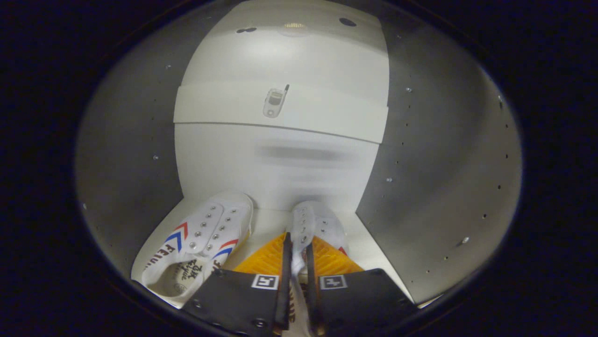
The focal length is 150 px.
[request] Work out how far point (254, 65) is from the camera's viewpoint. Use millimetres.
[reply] Looks like 156 mm.
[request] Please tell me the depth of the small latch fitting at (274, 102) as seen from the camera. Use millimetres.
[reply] Estimated at 186 mm.
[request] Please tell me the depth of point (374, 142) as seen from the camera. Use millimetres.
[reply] The camera is 229 mm from point (374, 142).
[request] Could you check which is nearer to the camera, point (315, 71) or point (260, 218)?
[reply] Point (315, 71), it seems.
